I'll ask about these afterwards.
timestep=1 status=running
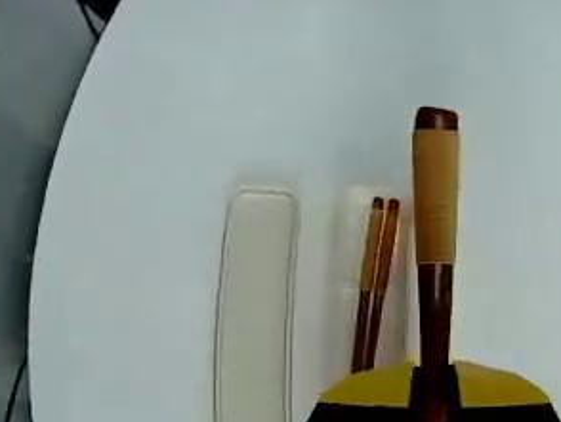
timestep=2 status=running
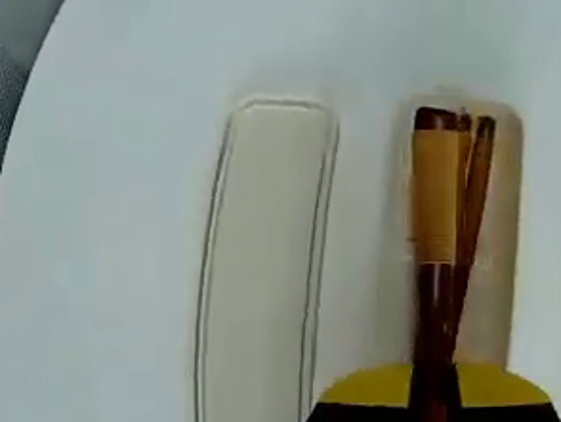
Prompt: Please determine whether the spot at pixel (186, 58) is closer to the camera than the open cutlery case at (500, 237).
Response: No

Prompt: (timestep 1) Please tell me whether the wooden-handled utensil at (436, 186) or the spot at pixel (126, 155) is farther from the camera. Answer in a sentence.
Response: I think the spot at pixel (126, 155).

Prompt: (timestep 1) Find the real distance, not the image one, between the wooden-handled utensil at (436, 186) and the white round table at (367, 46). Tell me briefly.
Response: Close to 9.2 inches.

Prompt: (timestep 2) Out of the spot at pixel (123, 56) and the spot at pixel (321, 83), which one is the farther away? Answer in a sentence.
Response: I'd go with the spot at pixel (123, 56).

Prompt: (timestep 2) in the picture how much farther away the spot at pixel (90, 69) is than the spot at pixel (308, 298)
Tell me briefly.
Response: Estimated 2.9 inches.

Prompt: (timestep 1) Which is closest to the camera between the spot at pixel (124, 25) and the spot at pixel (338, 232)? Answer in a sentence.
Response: The spot at pixel (338, 232) is closest.

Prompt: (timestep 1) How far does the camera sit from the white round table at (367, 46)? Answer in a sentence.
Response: It's 12.5 inches away.

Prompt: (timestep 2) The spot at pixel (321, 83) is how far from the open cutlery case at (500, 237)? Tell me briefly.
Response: Approximately 4.3 inches.

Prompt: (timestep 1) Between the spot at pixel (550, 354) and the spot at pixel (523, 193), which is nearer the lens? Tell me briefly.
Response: The spot at pixel (550, 354).

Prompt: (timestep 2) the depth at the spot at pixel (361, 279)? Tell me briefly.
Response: Looks like 6.4 inches.

